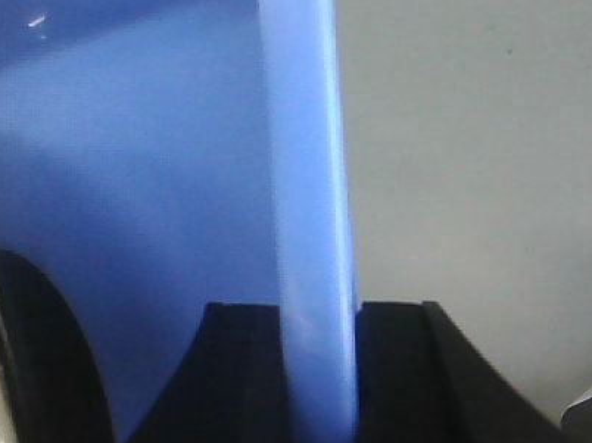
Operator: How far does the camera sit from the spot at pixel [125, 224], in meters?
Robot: roughly 0.180 m
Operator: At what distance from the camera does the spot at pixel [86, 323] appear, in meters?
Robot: roughly 0.201 m
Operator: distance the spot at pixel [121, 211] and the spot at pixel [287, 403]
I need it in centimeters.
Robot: roughly 9.6 cm
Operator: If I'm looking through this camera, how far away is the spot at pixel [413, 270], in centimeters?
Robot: roughly 132.9 cm
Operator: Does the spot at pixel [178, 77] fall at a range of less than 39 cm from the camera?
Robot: yes
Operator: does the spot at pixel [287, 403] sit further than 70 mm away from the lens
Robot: yes
